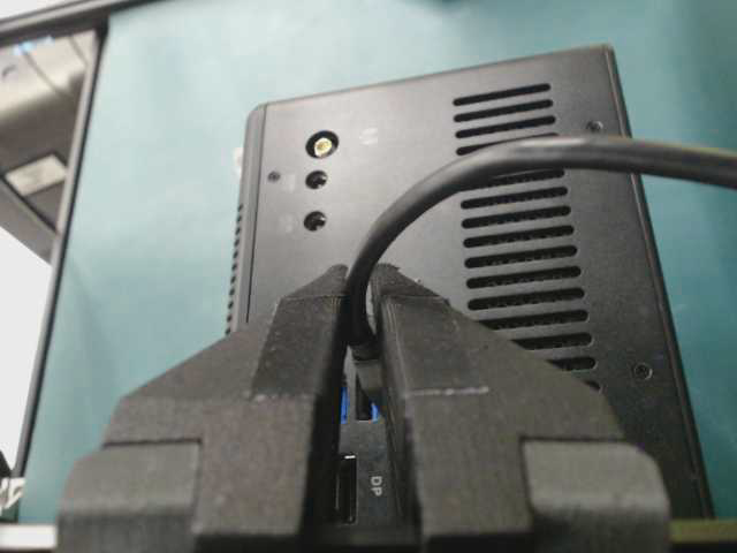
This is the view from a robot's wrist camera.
From the viewpoint of this photo, pixel [565, 530] is 72 mm away.
The depth of pixel [153, 457] is 79 mm.
Relative to the camera, pixel [522, 119] sits at a depth of 211 mm.
